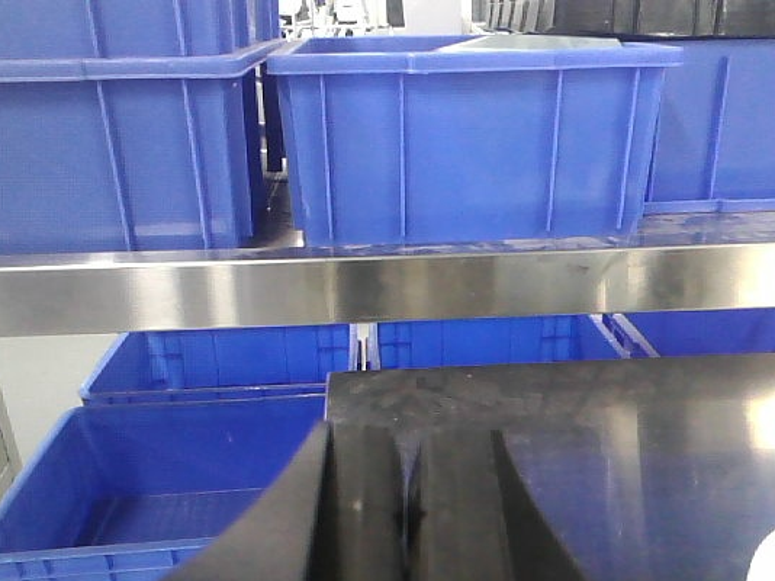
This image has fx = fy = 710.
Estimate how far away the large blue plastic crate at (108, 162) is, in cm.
59.8
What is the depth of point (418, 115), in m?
0.615
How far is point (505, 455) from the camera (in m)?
0.107
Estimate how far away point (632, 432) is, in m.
0.533
